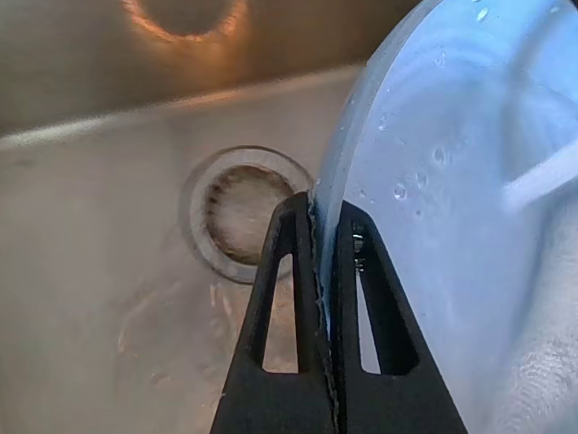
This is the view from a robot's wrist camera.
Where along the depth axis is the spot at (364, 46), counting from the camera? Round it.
Its depth is about 45 cm.
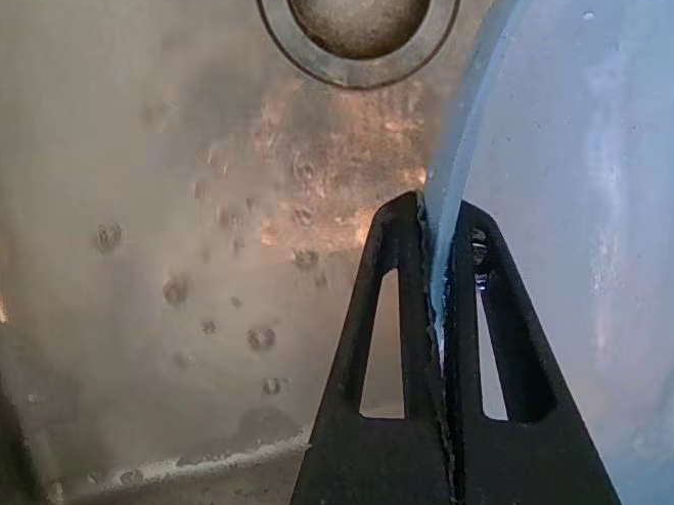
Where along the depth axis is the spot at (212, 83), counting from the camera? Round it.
Its depth is about 37 cm.
